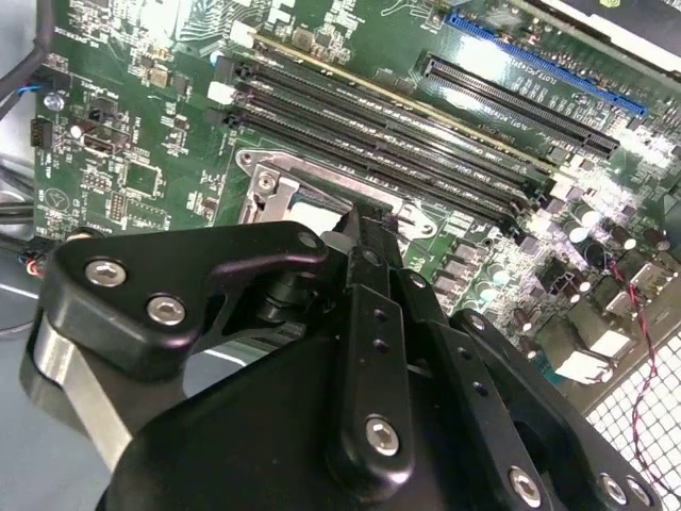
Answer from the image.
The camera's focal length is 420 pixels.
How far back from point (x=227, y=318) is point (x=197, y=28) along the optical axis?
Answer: Point (x=197, y=28) is 7.2 centimetres farther back.
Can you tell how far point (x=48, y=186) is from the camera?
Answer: The depth is 20.9 centimetres.
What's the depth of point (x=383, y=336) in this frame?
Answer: 8.5 centimetres from the camera.
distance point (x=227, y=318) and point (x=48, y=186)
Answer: Roughly 17.1 centimetres.
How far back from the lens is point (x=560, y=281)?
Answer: It's 21.4 centimetres away.
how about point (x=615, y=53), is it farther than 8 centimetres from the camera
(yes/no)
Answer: yes
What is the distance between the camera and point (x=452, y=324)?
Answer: Somewhere near 11.9 centimetres.
